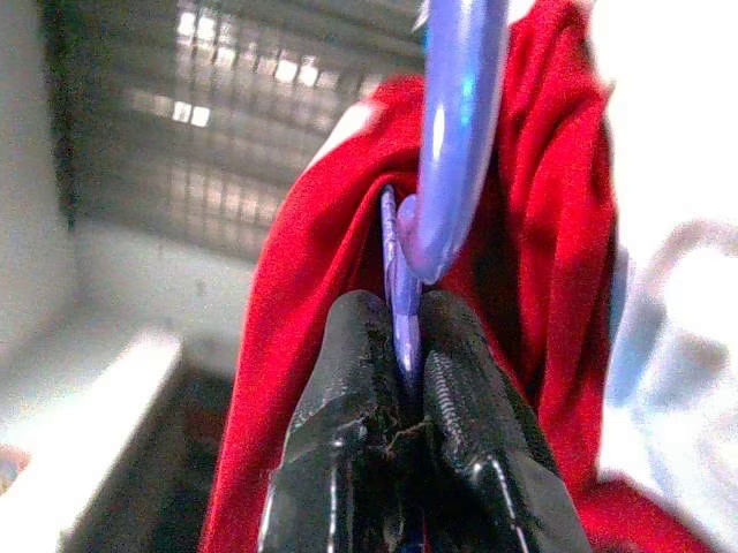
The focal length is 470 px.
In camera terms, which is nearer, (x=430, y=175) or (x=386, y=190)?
(x=430, y=175)

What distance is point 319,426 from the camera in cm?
6.1

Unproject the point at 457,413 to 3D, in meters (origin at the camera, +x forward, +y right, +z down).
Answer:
(0.062, 0.012, 0.019)

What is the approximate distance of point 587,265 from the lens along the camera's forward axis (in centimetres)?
13.0

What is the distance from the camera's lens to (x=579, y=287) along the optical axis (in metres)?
0.131

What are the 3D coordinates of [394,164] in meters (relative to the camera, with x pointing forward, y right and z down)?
(0.123, 0.007, -0.028)

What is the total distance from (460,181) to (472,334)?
31 millimetres

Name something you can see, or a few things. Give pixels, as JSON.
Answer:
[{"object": "hanger", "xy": [444, 149]}]

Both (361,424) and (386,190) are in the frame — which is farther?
(386,190)

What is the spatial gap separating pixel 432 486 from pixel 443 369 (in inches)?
0.63

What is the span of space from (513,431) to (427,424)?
12mm

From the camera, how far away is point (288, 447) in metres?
0.061

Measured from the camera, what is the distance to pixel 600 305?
0.434 ft

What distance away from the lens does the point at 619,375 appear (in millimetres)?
120

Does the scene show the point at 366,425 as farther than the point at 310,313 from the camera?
No

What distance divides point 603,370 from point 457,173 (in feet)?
0.342

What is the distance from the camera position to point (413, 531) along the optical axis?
6.4 cm

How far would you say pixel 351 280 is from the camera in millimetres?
116
